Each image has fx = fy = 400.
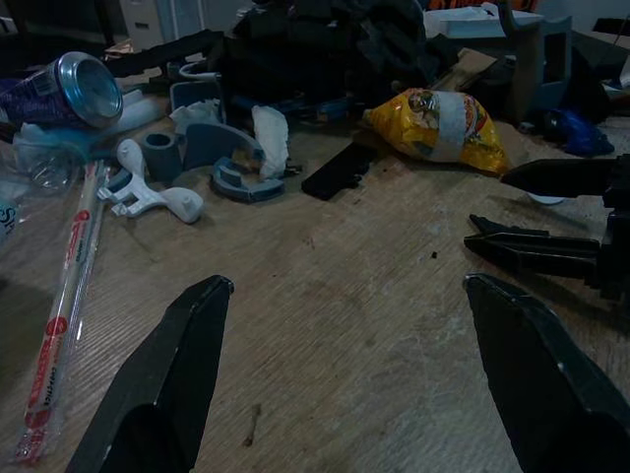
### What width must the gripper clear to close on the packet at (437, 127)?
From the image, the width of the packet at (437, 127) is estimated at 6.0 cm.

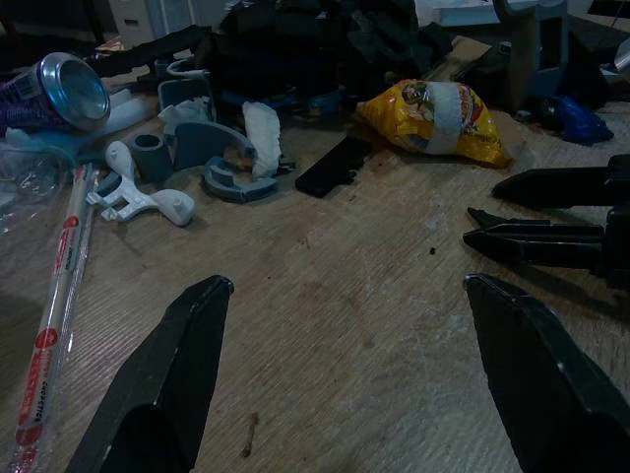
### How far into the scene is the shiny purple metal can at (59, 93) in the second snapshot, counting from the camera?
Looking through the camera, the shiny purple metal can at (59, 93) in the second snapshot is about 29.6 cm away.

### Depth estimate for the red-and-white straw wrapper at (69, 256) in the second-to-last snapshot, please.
The red-and-white straw wrapper at (69, 256) in the second-to-last snapshot has a depth from the camera of 24.2 cm.

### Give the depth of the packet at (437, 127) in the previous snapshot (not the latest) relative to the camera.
From the lens, the packet at (437, 127) in the previous snapshot (not the latest) is about 32.5 cm away.

